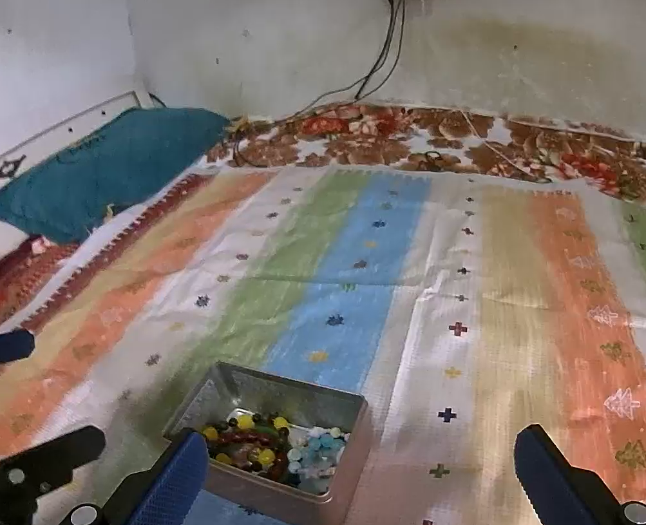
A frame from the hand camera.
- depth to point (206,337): 455mm
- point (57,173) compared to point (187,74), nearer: point (57,173)
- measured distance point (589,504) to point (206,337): 443mm
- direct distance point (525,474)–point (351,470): 193mm
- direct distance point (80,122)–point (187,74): 384mm
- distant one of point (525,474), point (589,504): point (525,474)
